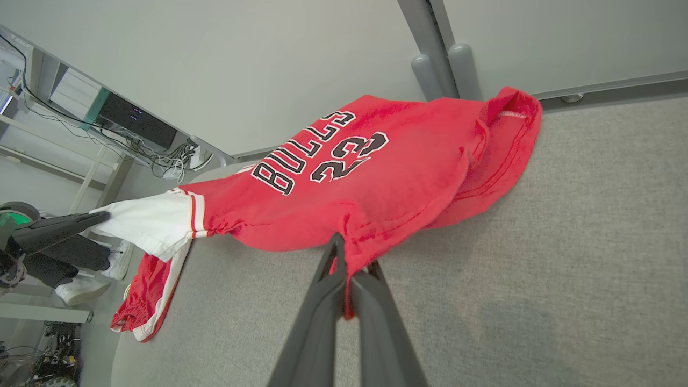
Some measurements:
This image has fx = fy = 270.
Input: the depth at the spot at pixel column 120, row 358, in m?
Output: 0.449 m
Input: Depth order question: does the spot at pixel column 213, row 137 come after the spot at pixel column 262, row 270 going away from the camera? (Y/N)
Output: Y
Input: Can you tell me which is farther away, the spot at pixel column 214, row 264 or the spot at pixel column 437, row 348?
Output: the spot at pixel column 214, row 264
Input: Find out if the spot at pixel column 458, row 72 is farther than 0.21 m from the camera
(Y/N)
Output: Y
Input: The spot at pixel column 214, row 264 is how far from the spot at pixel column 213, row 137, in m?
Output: 0.762 m
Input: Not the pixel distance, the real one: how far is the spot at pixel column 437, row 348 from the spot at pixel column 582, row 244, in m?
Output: 0.119 m
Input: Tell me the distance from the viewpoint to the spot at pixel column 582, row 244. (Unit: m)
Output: 0.171 m
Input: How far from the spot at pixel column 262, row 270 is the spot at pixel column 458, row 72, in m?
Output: 0.453 m
